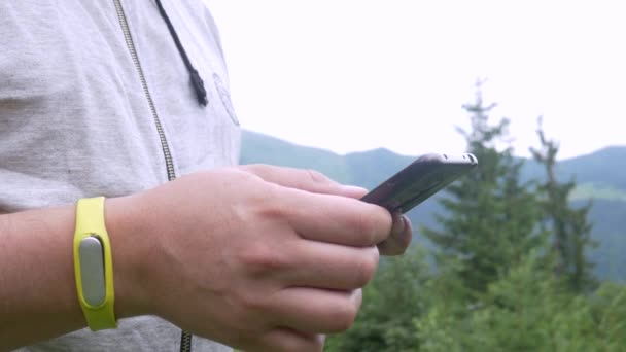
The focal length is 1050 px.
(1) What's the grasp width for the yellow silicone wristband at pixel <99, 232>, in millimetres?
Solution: 18
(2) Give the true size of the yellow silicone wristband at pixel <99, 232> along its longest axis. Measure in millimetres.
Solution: 63
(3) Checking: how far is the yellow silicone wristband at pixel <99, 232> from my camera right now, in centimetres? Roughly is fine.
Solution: 50
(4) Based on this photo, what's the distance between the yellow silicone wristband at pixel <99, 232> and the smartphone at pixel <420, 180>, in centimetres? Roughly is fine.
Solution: 16
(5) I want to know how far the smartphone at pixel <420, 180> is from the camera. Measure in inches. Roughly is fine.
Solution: 21
